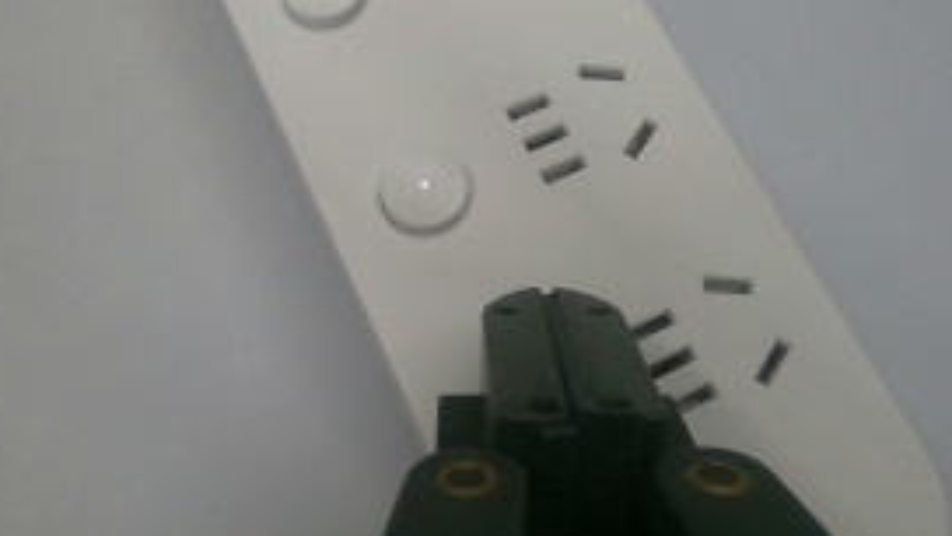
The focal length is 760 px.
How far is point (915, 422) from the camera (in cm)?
14.8
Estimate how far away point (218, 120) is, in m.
0.160
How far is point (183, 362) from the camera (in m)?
0.146
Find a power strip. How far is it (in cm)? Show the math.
Location: (512, 152)
Endpoints: (381, 341), (724, 129)
Span in pixels = sqrt((724 - 381)^2 + (341 - 129)^2) = 403 px
True span ≈ 6.6 cm
Depth = focal length * true span / span in pixels = 760 * 6.6 / 403 = 12.4 cm
